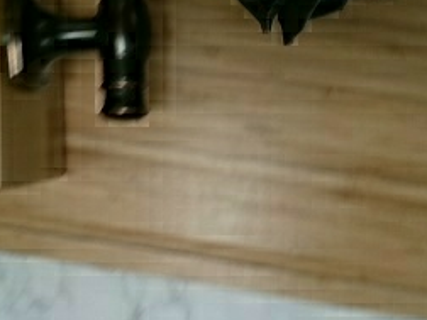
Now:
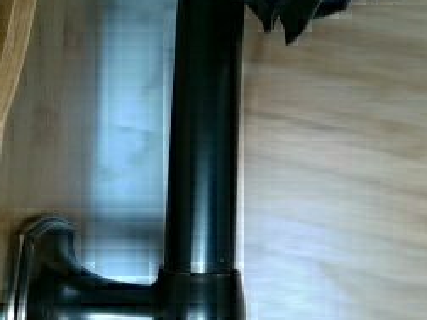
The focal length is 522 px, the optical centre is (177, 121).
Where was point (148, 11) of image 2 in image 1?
out of view
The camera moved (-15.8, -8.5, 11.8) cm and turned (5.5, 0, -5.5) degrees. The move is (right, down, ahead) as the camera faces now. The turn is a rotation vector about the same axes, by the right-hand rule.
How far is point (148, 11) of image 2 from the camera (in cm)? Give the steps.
In image 1: out of view, so can't triangulate
Depth ~ 25.0 cm
